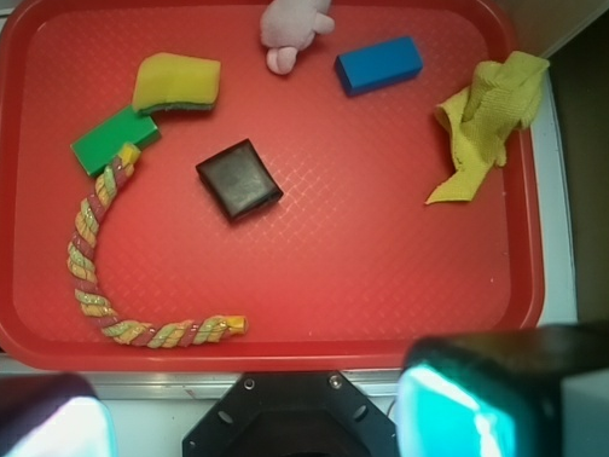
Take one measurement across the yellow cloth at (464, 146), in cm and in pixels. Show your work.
Real span ≈ 13.1 cm
Opposite edges: (429, 204), (523, 52)
Apparent span = √((523 − 429)² + (204 − 52)²) = 179 px
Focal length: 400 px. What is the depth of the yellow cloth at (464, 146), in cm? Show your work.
Distance = focal length × real span / apparent span = 400 × 13.1 / 179 = 29.3 cm
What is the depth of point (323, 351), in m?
0.291
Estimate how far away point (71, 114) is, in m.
0.318
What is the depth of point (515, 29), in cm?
31.6
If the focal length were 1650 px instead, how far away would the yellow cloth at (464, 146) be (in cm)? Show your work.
Distance = focal length × real span / apparent span = 1650 × 13.1 / 179 = 120.8 cm
